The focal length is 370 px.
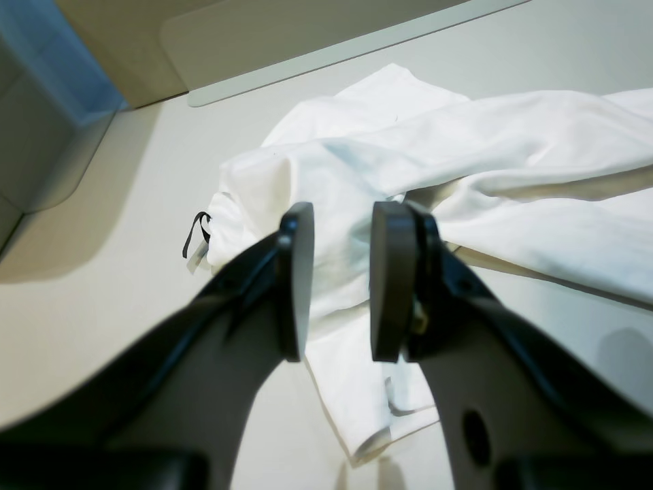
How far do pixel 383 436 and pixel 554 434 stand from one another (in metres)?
0.198

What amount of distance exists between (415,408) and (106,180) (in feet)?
1.657

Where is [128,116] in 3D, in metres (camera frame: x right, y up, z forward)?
(-0.333, 0.217, 0.656)

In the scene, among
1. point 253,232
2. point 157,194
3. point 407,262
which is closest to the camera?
point 407,262

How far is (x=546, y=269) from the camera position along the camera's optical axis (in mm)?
241

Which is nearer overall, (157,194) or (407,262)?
(407,262)

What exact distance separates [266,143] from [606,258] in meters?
0.378

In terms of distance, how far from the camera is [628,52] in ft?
1.264

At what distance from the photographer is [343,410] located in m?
0.228

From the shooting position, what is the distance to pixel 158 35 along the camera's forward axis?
576 mm

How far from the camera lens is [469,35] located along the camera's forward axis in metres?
0.507

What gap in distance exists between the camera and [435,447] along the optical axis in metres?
0.217

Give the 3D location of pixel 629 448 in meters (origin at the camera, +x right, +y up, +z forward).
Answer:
(0.038, -0.025, 0.042)

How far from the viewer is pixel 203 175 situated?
1.584 ft

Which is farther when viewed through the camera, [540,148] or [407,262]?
[540,148]

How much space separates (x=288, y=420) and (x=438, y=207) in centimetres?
18.6

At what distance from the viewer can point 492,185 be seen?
10.72 inches

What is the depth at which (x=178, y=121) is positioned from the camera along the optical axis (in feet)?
1.965

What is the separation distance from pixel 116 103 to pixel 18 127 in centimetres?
19.2

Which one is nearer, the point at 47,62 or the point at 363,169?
the point at 363,169

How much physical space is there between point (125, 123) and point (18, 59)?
0.491 ft

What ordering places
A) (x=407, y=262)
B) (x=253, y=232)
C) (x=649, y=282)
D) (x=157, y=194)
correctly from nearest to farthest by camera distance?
(x=407, y=262) < (x=649, y=282) < (x=253, y=232) < (x=157, y=194)

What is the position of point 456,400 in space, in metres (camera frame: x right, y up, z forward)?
(0.029, -0.035, 0.081)
